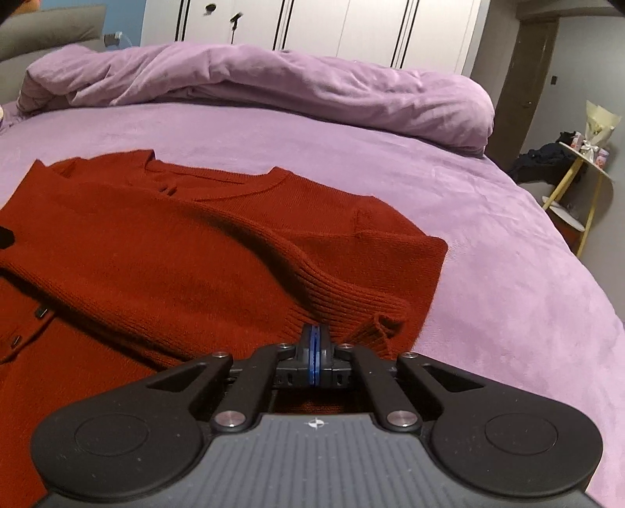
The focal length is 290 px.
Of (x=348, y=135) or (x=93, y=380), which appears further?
(x=348, y=135)

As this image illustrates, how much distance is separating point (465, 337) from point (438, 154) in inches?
19.25

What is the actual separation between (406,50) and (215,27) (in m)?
1.33

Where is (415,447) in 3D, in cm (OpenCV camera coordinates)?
(1.9, 3.6, 4.7)

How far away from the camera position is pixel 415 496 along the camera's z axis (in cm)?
3.4

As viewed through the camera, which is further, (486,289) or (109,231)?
(486,289)

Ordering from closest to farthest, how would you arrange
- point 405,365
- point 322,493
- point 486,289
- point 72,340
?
point 322,493, point 405,365, point 72,340, point 486,289

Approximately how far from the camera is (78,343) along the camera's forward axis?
0.11 m

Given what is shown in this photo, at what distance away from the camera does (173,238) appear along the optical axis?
17.9 cm

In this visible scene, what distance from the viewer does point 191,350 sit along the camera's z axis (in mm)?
123

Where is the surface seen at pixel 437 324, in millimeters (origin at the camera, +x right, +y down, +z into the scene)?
(83, 40, 187)

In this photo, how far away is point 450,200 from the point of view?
1.158ft

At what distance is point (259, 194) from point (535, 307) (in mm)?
281

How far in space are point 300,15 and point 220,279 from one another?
2.06 m

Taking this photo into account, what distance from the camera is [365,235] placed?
0.679ft

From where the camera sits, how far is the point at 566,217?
1.34 m

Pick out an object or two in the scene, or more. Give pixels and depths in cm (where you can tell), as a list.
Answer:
- ribbed sleeve cuff (363, 312): 15.0 cm
- cardigan (175, 254): 16.8 cm
- small yellow-legged side table (571, 176)
- bunched purple duvet (273, 86): 58.5 cm

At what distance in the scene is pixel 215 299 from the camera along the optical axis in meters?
0.15
